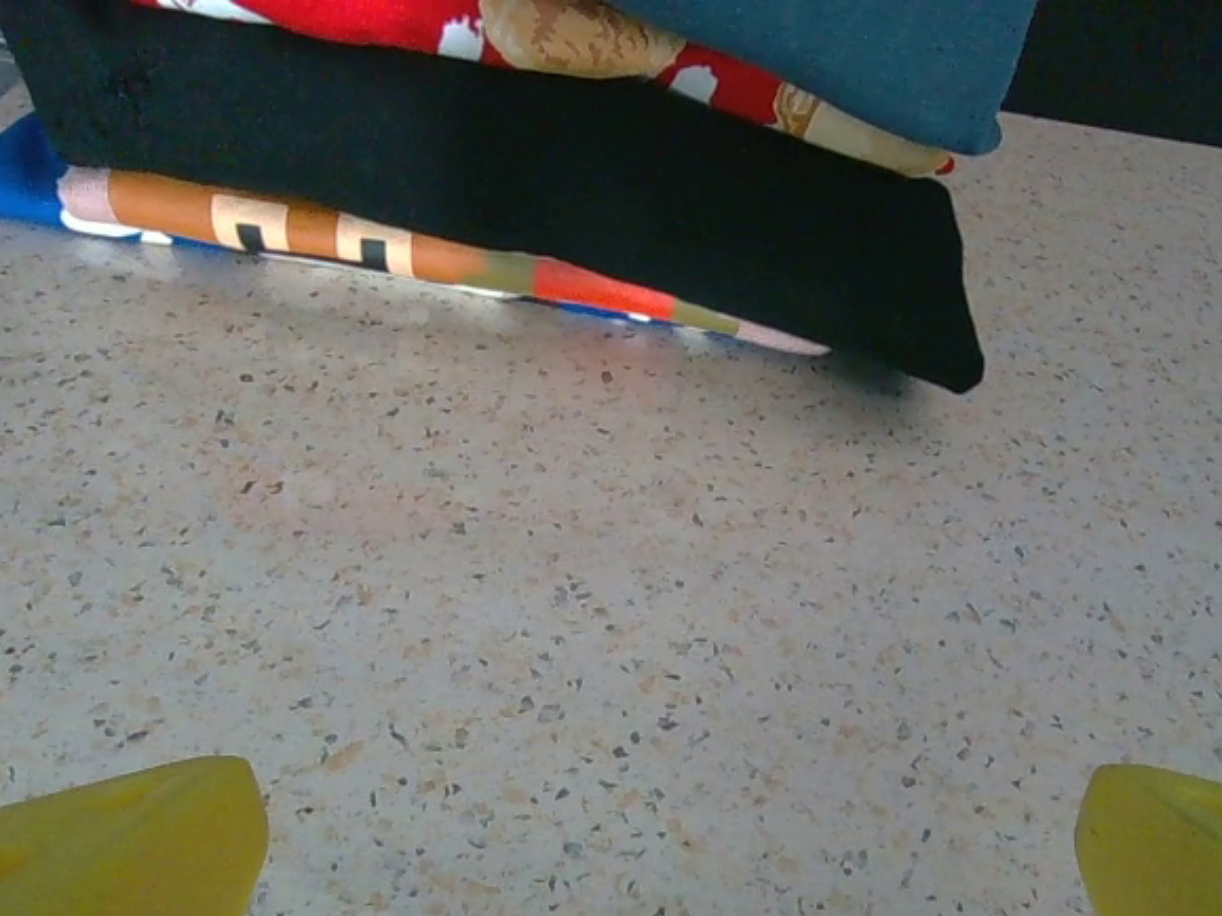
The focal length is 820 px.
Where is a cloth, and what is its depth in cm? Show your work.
Location: (625, 180)
Opposite edges: (477, 245), (521, 73)
Span in the image = sqrt((521 - 477)**2 + (245 - 73)**2) = 178 px
Actual span ~ 4.3 cm
Depth = focal length * actual span / span in the image = 820 * 4.3 / 178 = 19.8 cm
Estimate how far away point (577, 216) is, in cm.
20.5
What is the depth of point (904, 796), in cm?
17.3
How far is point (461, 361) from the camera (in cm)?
23.8
